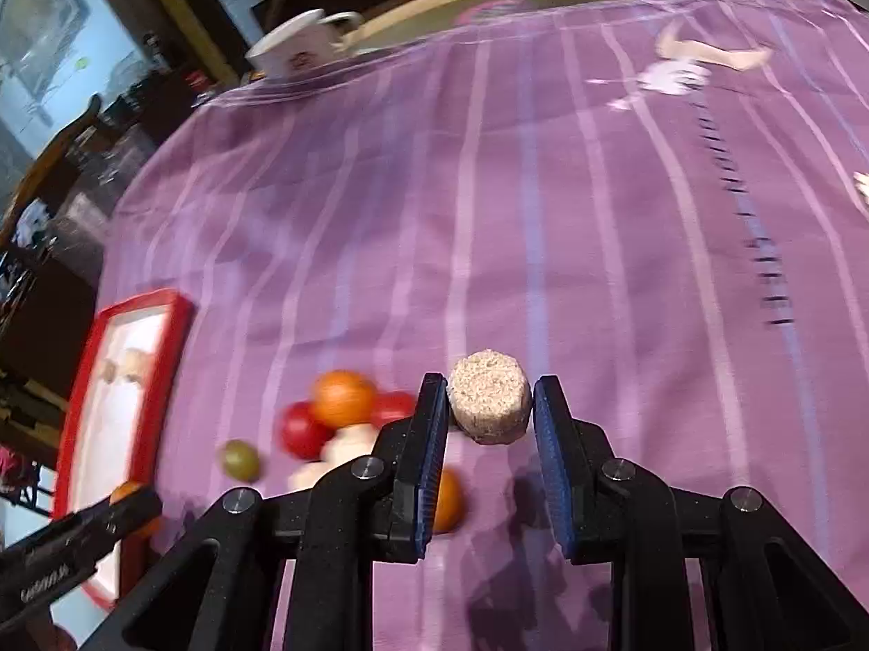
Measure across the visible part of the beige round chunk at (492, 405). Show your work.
Actual span ≈ 2.8 cm
Endpoints: (481, 351), (500, 444)
Span in pixels = sqrt((500 - 481)^2 + (444 - 351)^2) = 95 px
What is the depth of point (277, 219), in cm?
34.7
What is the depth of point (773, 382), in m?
0.160
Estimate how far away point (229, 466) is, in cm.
20.2
